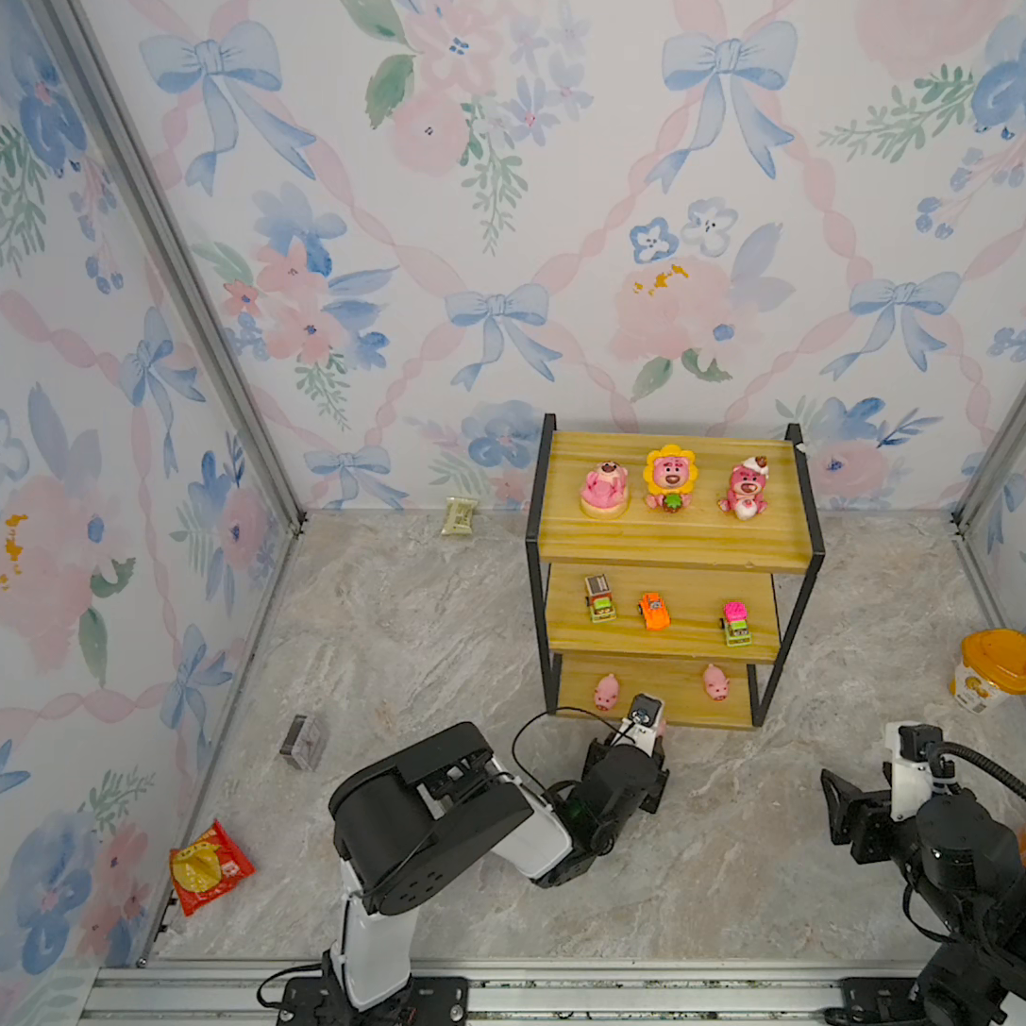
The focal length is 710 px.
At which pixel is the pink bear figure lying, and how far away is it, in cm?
(746, 489), 71.6 cm
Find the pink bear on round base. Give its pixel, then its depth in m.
(607, 493), 0.728 m
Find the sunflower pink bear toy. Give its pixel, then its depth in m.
(670, 472), 0.721 m
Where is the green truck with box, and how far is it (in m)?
(597, 589), 0.855 m
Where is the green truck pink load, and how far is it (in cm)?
(736, 621), 83.7 cm
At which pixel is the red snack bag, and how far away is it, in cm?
(212, 865), 82.2 cm
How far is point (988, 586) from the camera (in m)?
1.188
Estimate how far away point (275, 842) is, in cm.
87.8
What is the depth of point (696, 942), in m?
0.807
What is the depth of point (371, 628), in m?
1.078
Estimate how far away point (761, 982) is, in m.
0.792
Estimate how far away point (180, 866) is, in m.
0.829
